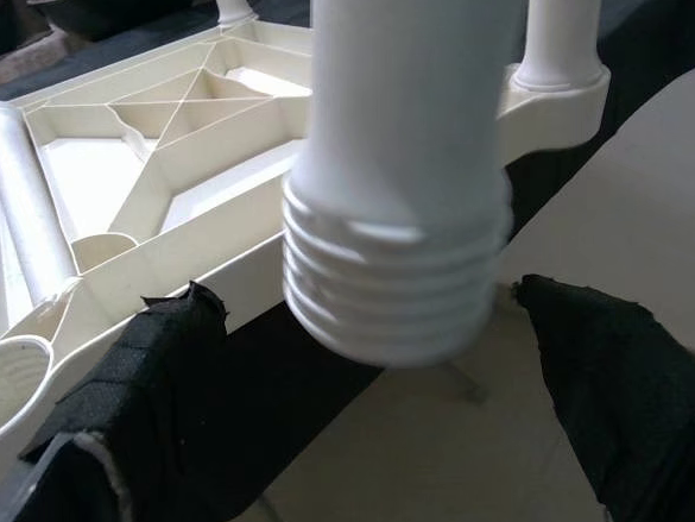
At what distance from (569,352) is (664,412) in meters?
0.021

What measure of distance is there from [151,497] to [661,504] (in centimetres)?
7.1

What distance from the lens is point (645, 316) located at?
0.080 metres

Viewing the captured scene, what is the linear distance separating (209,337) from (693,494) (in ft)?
0.254

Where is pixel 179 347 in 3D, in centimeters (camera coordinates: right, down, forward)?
(-2.7, 1.4, 7.8)

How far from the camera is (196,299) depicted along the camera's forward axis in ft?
0.310

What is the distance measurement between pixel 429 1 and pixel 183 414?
3.02 inches

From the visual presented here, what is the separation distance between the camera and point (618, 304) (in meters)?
0.084

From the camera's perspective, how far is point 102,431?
0.060 metres

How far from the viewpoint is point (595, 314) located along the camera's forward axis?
3.21 inches

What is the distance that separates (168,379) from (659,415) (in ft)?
0.232

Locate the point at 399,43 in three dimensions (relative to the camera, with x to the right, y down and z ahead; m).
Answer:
(0.009, -0.036, 0.079)

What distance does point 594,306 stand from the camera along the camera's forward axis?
0.274ft

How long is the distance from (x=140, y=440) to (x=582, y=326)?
73 millimetres

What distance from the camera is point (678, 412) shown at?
0.064 m

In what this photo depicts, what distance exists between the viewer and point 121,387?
0.066 meters

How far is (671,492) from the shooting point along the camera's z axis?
64 mm

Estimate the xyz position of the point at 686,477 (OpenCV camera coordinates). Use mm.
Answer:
(44, 28, 62)
